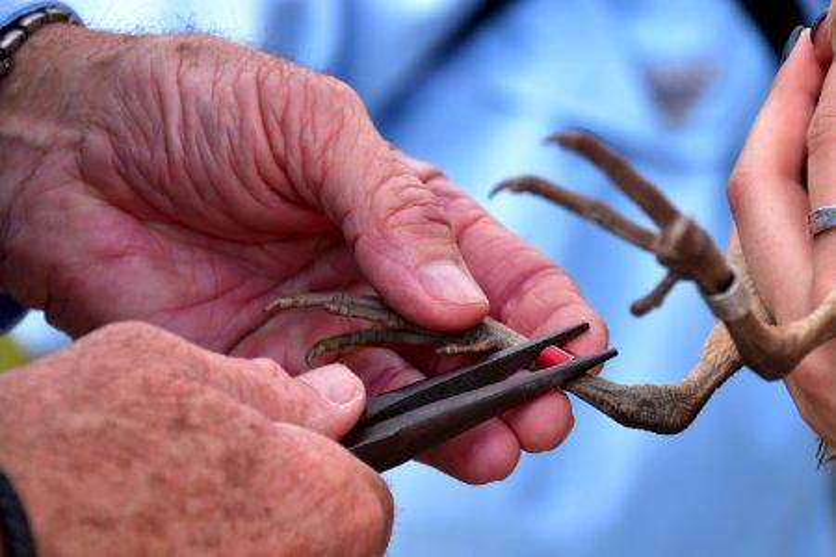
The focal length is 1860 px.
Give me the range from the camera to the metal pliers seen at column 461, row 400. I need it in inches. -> 15.5 inches
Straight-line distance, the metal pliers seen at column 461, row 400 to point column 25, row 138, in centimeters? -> 16.2 centimeters
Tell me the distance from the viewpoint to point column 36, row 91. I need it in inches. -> 19.5 inches
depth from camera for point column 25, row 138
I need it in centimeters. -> 49.1 centimeters
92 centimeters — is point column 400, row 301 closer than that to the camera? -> Yes
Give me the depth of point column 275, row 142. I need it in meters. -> 0.446 meters
